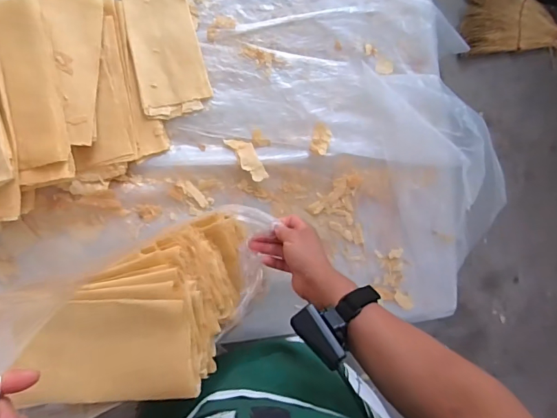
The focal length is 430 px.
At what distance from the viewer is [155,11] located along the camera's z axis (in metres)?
0.75

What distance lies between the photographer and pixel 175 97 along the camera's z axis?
30.04 inches

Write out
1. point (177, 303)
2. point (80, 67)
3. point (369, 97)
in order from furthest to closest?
point (369, 97), point (80, 67), point (177, 303)

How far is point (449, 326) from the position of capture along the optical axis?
1.42m

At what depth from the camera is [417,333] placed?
455 mm

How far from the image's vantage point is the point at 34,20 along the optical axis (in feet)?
2.19

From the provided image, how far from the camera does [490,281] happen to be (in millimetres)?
1386

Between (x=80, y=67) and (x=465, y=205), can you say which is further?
(x=465, y=205)

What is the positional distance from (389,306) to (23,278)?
2.131 feet

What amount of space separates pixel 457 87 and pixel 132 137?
41.93 inches

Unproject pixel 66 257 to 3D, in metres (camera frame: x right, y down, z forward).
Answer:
(-0.366, 0.082, 0.763)

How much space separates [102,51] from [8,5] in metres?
0.14

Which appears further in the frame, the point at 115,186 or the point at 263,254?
the point at 115,186

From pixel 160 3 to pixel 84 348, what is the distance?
0.59 meters

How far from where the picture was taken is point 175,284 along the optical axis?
43.7 cm

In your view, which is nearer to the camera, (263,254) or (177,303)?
(177,303)

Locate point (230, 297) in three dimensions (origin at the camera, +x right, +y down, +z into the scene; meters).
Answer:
(-0.068, 0.124, 0.620)

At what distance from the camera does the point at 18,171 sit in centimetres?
67.7

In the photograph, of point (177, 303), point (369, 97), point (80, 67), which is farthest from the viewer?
point (369, 97)

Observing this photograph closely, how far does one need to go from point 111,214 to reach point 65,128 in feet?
0.55

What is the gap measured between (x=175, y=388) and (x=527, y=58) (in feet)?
4.85

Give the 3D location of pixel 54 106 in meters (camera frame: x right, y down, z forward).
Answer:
(-0.349, -0.162, 0.672)

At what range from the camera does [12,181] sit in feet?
2.18
